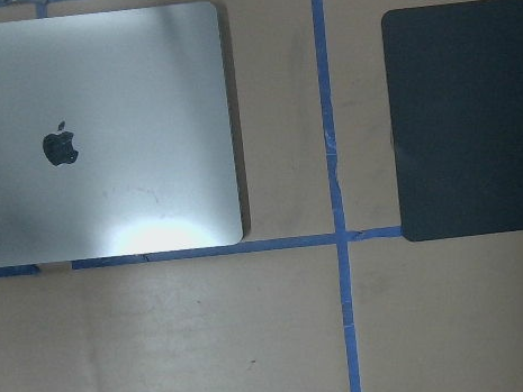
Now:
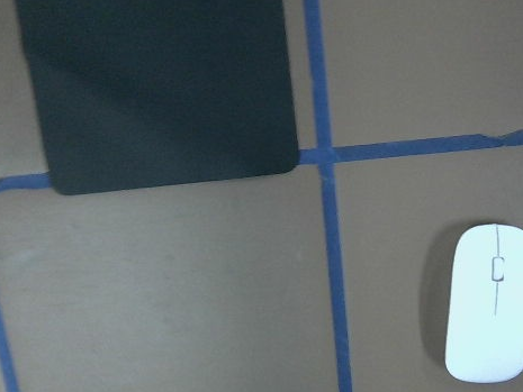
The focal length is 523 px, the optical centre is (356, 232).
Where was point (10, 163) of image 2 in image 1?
[375, 219]
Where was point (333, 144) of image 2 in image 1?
out of view
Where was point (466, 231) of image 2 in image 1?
out of view
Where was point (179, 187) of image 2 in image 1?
[492, 235]
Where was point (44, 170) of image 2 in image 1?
[398, 223]
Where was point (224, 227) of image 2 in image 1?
[521, 263]
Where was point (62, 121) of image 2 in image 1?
[415, 190]
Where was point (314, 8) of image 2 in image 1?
out of view
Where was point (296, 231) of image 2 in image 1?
out of view
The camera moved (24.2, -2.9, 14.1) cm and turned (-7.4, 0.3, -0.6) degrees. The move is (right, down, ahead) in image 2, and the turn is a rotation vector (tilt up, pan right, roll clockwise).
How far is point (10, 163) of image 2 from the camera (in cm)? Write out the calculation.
In image 1: (375, 219)
Lens distortion: small
With the camera's turn undone = (375, 219) rotated by (7.4, -0.3, 0.6) degrees = (373, 151)
Disparity in x = 373 - 10 = 363 px
Pixels from centre = 373 - 356 = 17 px
Depth = (focal length * move right - pixels from centre * move ahead) / disparity = (523 * 24.2 - 17 * 14.1) / 363 = (12656.6 - 239.7) / 363 = 12416.9 / 363 = 34.2 cm
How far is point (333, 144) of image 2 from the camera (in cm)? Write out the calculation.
In image 1: out of view, so can't triangulate
Depth by eye: about 34.1 cm
